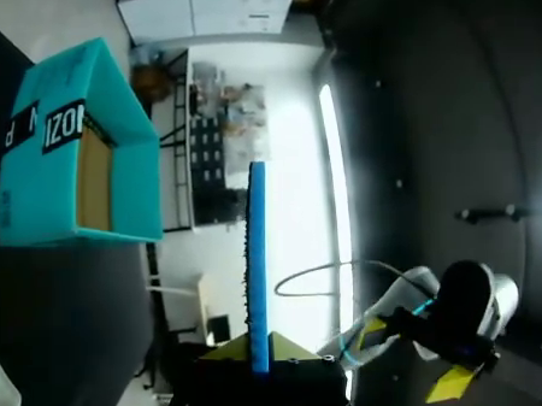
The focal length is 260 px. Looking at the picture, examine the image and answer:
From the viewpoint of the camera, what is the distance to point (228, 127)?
314.9cm

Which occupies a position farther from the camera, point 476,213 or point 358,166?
point 358,166

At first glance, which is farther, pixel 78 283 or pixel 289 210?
pixel 289 210

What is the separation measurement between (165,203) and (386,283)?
304.4 centimetres

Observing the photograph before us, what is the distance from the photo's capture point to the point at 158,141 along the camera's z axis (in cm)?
63.1

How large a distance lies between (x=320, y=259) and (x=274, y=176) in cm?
124.5

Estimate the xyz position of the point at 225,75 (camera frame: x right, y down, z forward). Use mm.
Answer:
(-631, -1868, 3321)

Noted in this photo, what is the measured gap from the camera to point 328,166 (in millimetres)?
3431

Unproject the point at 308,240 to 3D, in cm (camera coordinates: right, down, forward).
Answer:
(49.2, 47.8, 324.3)

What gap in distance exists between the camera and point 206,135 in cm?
278.7

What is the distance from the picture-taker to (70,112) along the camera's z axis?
22.3 centimetres

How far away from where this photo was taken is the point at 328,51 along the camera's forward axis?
3046mm

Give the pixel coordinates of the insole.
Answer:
(258,243)

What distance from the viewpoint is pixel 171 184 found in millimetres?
3015

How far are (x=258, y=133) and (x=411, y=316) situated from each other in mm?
3234

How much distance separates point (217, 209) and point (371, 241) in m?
1.961

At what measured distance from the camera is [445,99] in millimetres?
2077

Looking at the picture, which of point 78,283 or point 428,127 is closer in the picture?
point 78,283
